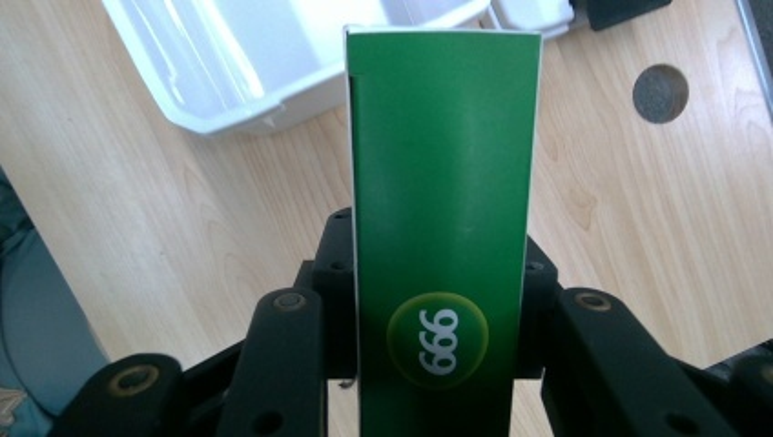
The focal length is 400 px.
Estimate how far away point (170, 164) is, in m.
0.31
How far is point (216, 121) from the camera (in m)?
0.19
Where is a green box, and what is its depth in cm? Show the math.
Pixel: (443, 84)
Edge pixels: (356, 233), (524, 233)
Size in pixels = 524 - 356 = 168 px
True size ≈ 2.9 cm
Depth = focal length × true size / size in pixels = 400 × 2.9 / 168 = 6.9 cm
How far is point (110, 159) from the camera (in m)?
0.31
